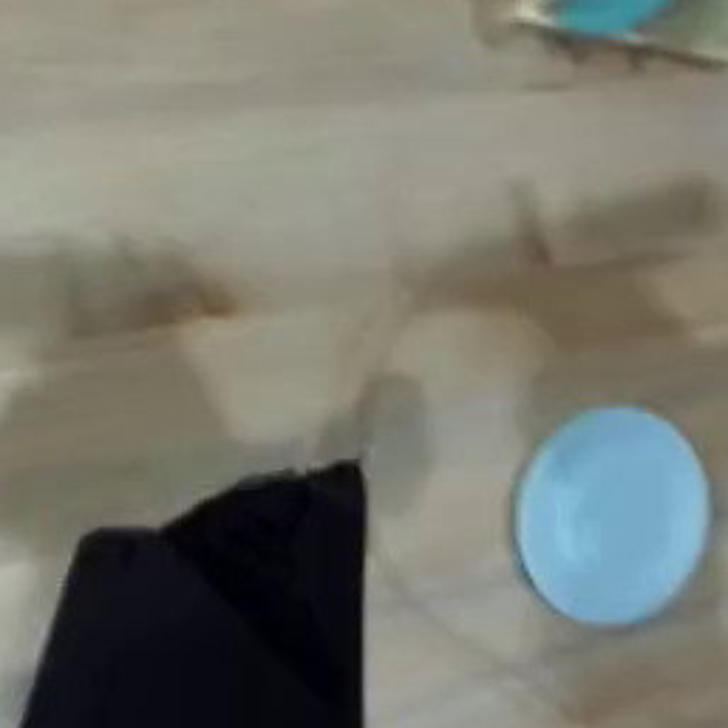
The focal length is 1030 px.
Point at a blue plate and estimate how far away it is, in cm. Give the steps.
Position in the image: (610, 516)
Edges: (613, 409), (613, 624)
Span in the image = 624 - 409 = 215 px
True span: about 11.2 cm
Depth = focal length * true span / span in the image = 1030 * 11.2 / 215 = 53.7 cm
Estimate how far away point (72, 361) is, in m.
0.446
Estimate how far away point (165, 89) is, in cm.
45.6
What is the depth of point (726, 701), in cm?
57.7
